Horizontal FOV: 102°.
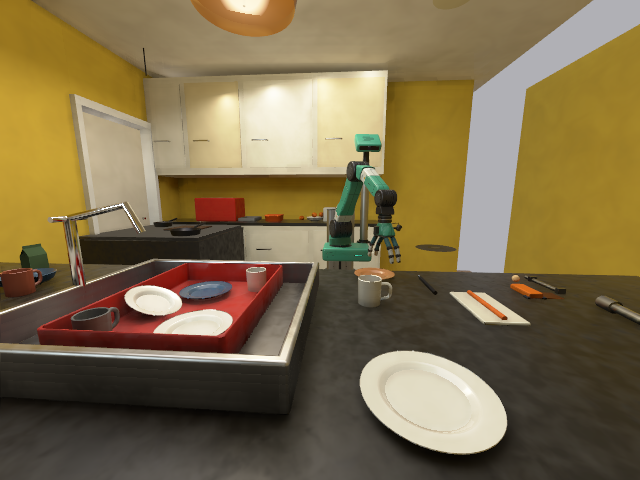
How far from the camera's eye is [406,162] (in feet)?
11.300

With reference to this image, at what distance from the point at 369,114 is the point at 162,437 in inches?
123.40

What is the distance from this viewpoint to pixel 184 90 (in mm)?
3001

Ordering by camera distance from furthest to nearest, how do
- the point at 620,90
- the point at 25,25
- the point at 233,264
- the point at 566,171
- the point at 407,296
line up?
the point at 566,171
the point at 620,90
the point at 25,25
the point at 233,264
the point at 407,296

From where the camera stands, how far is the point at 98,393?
45.2 cm

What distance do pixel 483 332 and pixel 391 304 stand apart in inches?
10.70

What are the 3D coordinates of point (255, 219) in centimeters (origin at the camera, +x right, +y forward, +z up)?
(-83.7, 335.9, 26.6)

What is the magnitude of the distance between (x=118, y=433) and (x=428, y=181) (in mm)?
3697

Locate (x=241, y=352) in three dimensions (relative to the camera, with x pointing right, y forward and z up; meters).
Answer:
(-0.177, 0.582, -0.253)

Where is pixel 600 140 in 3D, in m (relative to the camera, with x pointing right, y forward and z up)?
(2.710, 2.501, 0.961)

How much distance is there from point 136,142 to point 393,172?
124.01 inches

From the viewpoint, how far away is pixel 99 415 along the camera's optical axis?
43.6 cm

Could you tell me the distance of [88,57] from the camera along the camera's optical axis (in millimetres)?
2372

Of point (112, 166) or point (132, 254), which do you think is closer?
point (132, 254)

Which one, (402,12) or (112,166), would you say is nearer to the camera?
(402,12)

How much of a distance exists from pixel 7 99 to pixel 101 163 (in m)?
0.782

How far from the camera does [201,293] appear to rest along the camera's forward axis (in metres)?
0.900

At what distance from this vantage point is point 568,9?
2016 mm

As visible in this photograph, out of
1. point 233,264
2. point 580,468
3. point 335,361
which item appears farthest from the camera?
point 233,264

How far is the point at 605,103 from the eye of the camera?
2.458m

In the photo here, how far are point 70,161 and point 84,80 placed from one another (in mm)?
774

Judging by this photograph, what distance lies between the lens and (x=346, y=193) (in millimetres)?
1382

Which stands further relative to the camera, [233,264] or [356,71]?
[356,71]
